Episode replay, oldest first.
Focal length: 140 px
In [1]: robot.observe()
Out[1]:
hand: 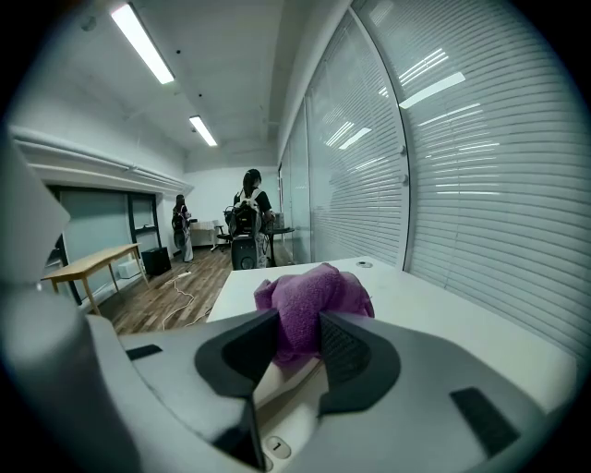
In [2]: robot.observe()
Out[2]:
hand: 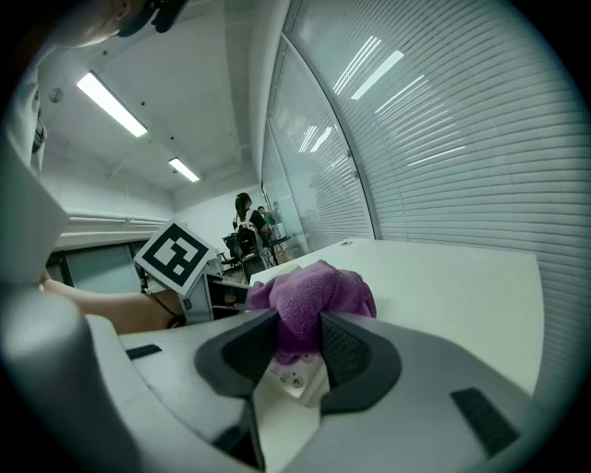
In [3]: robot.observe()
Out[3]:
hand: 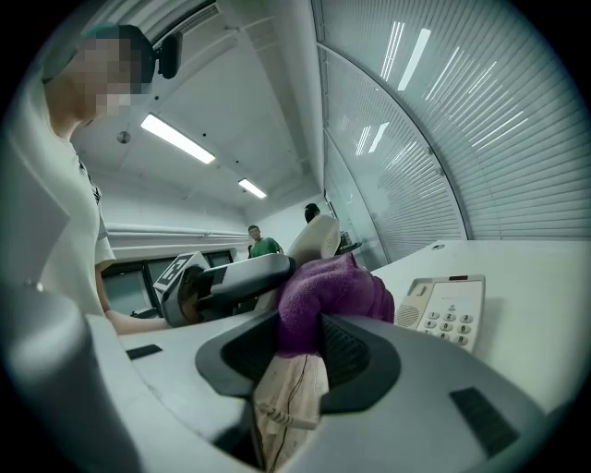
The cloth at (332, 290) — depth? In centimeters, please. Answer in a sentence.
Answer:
The camera depth at the cloth at (332, 290) is 10.0 centimetres.
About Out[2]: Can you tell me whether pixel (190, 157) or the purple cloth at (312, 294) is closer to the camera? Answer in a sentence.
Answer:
Checking pixel (190, 157) against the purple cloth at (312, 294), the one with less depth is the purple cloth at (312, 294).
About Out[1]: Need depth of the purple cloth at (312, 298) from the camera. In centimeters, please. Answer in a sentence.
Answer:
The range from the camera to the purple cloth at (312, 298) is 9.9 centimetres.
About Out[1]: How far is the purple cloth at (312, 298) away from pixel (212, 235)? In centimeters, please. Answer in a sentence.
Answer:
The purple cloth at (312, 298) and pixel (212, 235) are 439.3 centimetres apart.
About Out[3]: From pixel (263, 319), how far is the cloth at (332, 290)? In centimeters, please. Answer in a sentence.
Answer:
As the crow flies, pixel (263, 319) to the cloth at (332, 290) is 5.3 centimetres.
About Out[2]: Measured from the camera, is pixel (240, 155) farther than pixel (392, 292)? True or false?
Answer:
true
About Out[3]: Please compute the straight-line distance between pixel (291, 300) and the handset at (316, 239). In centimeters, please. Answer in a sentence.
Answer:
The 3D distance between pixel (291, 300) and the handset at (316, 239) comes to 7.2 centimetres.
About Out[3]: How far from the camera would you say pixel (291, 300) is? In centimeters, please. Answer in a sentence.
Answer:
The distance from the camera to pixel (291, 300) comes out to 9.7 centimetres.
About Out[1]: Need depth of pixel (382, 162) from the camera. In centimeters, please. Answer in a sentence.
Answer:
The camera is separated from pixel (382, 162) by 48.1 centimetres.
